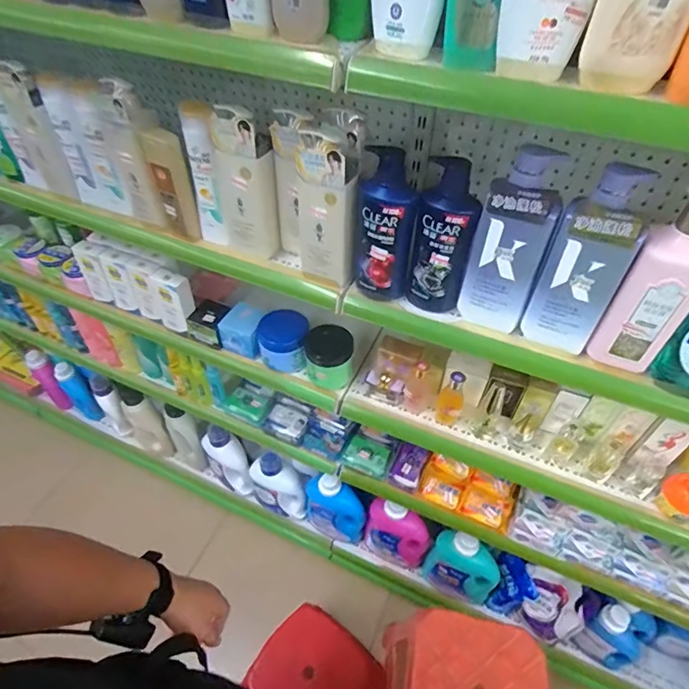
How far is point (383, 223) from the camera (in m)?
0.61
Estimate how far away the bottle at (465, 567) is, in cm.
123.4
